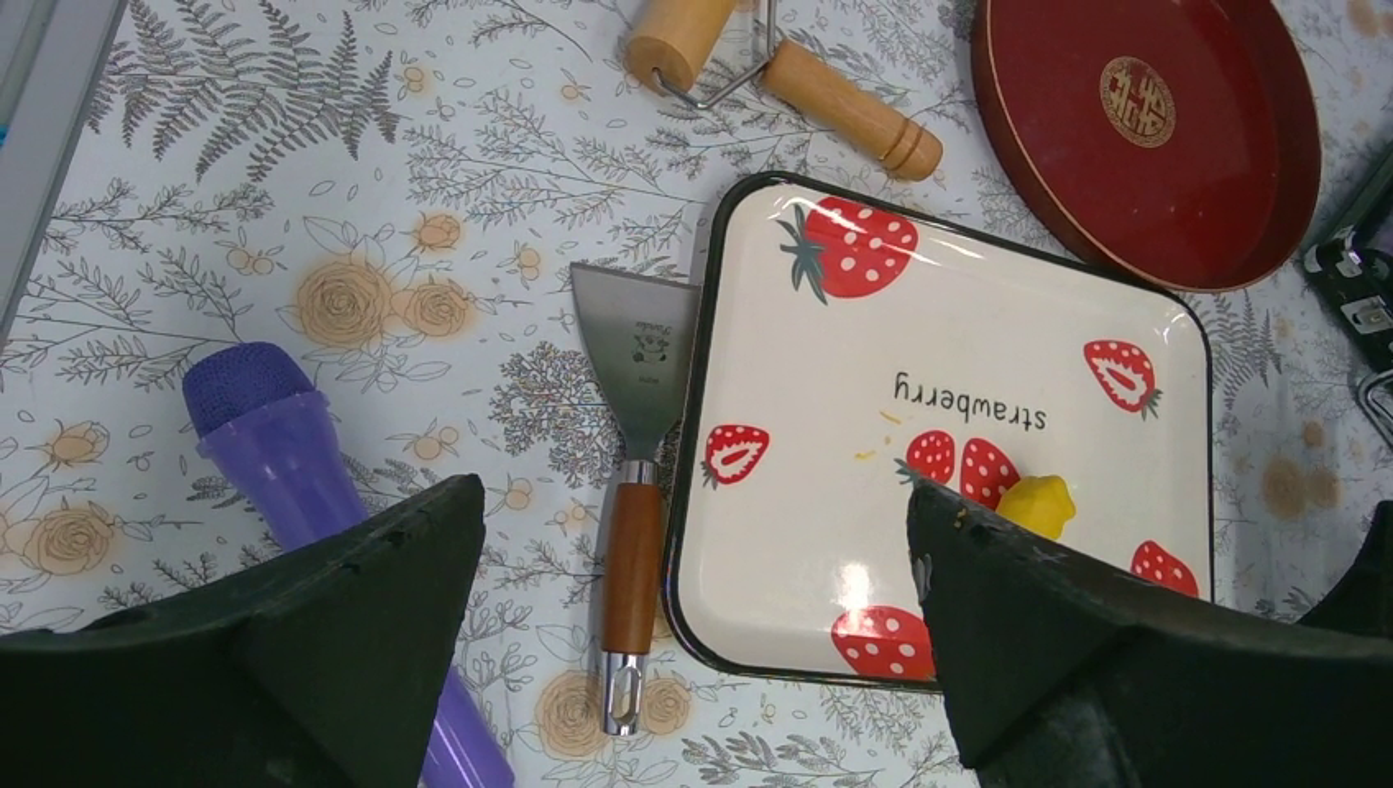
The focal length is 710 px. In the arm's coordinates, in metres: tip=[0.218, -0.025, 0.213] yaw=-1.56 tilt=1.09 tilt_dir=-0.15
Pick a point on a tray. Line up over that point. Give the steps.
Tray: pixel (965, 324)
Spot straight below the gripper: (567, 515)
Gap right in the image ≈ 0.233 m
Gap up in the image ≈ 0.117 m
Image right, in the arm's axes = (cos(yaw), sin(yaw)) = (cos(-1.56), sin(-1.56)) = (0.011, -1.000)
Image up, in the arm's axes = (-sin(yaw), cos(yaw)) = (1.000, 0.011)
Move = gap right × image right + gap up × image up = 0.233 × (0.011, -1.000) + 0.117 × (1.000, 0.011) = (0.120, -0.232) m
New position = tip + move = (0.218, -0.025) + (0.120, -0.232) = (0.338, -0.257) m
Length of the move = √(0.120² + (-0.232)²) = 0.261 m
Lined up already (within 0.02 m)? 0.261 ≥ 0.02, so no
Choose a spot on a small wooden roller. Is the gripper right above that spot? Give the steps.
Small wooden roller: pixel (902, 138)
Spot straight below the gripper: (567, 515)
Gap right in the image ≈ 0.178 m
Gap up in the image ≈ 0.216 m
Image right, in the arm's axes = (cos(yaw), sin(yaw)) = (cos(-1.56), sin(-1.56)) = (0.011, -1.000)
Image up, in the arm's axes = (-sin(yaw), cos(yaw)) = (1.000, 0.011)
Move = gap right × image right + gap up × image up = 0.178 × (0.011, -1.000) + 0.216 × (1.000, 0.011) = (0.218, -0.176) m
New position = tip + move = (0.218, -0.025) + (0.218, -0.176) = (0.436, -0.201) m
Length of the move = √(0.218² + (-0.176)²) = 0.280 m
Lined up (within 0.02 m)? 0.280 ≥ 0.02, so no
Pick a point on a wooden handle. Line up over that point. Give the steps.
Wooden handle: pixel (800, 77)
Spot straight below the gripper: (567, 515)
Gap right in the image ≈ 0.116 m
Gap up in the image ≈ 0.243 m
Image right, in the arm's axes = (cos(yaw), sin(yaw)) = (cos(-1.56), sin(-1.56)) = (0.011, -1.000)
Image up, in the arm's axes = (-sin(yaw), cos(yaw)) = (1.000, 0.011)
Move = gap right × image right + gap up × image up = 0.116 × (0.011, -1.000) + 0.243 × (1.000, 0.011) = (0.244, -0.113) m
New position = tip + move = (0.218, -0.025) + (0.244, -0.113) = (0.462, -0.138) m
Length of the move = √(0.244² + (-0.113)²) = 0.269 m
Lined up already (within 0.02 m)? 0.269 ≥ 0.02, so no
